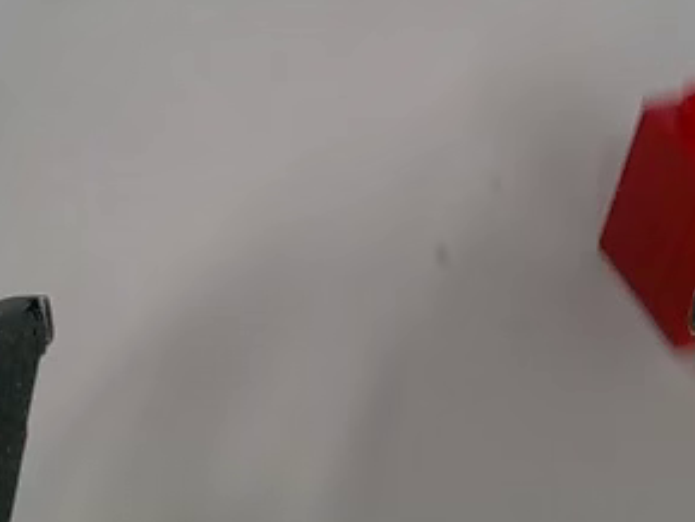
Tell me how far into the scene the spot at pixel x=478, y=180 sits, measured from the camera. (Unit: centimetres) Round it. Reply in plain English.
Relative to the camera, the spot at pixel x=478, y=180 sits at a depth of 22cm.
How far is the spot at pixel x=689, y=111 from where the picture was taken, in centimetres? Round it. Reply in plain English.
The spot at pixel x=689, y=111 has a depth from the camera of 17cm.
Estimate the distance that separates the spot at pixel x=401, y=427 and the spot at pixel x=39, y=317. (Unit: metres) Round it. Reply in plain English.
Between the spot at pixel x=401, y=427 and the spot at pixel x=39, y=317, the distance is 0.08m.
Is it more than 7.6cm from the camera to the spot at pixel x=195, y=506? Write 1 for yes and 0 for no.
1
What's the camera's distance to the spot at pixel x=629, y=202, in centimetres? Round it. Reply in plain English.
The distance between the lens and the spot at pixel x=629, y=202 is 19cm.
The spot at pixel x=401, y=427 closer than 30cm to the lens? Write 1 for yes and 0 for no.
1
